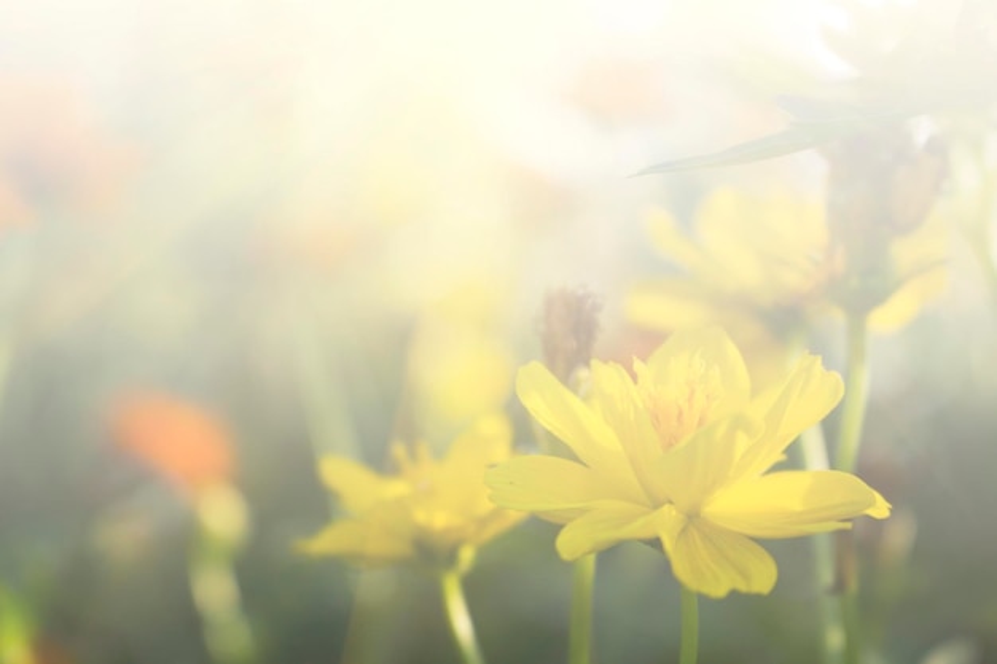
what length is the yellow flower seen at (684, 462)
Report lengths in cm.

5.2 cm

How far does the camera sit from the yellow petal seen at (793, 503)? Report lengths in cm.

24.4 cm

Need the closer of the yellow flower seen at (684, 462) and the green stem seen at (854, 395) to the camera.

the yellow flower

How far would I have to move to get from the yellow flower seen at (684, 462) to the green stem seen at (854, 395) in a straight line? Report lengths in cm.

6.1 cm

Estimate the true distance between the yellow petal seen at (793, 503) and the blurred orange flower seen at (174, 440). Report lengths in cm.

27.5 cm

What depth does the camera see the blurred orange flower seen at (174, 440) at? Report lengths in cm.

49.1 cm

